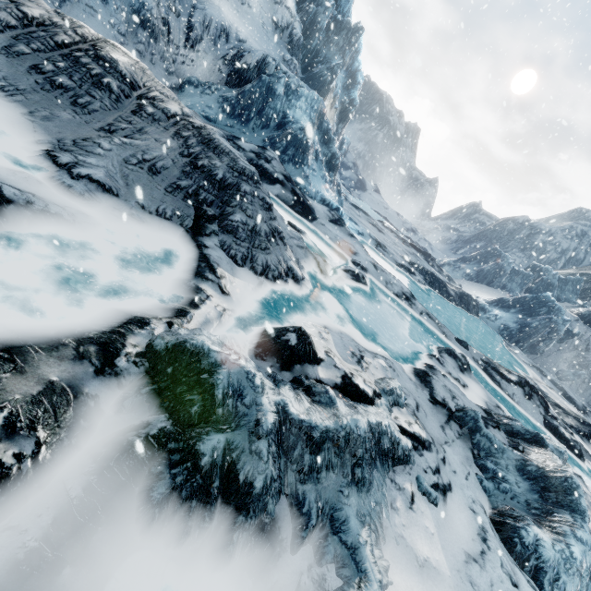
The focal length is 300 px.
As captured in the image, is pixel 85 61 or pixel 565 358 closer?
pixel 85 61

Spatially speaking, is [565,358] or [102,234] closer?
[102,234]

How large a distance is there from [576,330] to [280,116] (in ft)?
122

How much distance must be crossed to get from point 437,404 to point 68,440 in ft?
22.9

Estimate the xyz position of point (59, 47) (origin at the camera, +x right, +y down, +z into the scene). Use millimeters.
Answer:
(-5592, -5877, 7004)

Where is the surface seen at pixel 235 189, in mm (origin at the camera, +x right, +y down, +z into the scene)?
(-1409, -2502, 6992)

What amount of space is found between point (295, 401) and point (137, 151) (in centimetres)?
607

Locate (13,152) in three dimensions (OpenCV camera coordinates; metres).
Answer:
(-4.60, -2.33, 4.82)

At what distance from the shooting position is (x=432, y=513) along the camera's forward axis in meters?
4.28

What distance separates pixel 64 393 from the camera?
2498 mm

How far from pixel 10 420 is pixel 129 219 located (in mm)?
3984

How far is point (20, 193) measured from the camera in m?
3.92

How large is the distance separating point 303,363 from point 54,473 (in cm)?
312

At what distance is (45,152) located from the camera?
501cm

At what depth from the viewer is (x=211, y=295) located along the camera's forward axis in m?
4.84

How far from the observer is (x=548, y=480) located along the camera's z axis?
581 centimetres

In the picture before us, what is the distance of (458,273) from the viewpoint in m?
42.6

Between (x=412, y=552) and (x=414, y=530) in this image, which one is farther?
(x=414, y=530)

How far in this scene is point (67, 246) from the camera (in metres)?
4.13

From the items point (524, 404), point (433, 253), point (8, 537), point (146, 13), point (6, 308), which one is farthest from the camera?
point (433, 253)

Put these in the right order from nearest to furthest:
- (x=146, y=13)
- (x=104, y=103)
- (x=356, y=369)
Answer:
(x=356, y=369)
(x=104, y=103)
(x=146, y=13)

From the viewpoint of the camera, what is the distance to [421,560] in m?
3.58

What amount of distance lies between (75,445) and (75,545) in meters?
0.70
